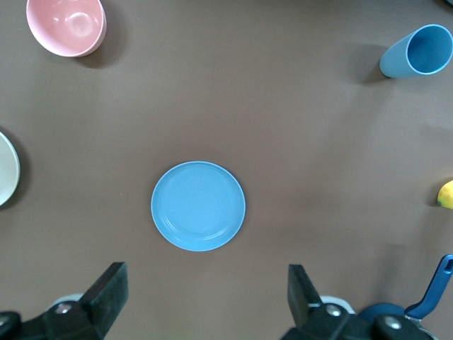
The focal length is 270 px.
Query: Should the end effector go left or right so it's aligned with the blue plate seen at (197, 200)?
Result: left
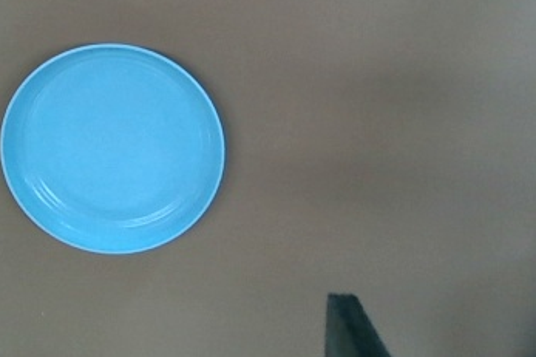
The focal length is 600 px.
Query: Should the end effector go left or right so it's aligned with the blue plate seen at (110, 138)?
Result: left
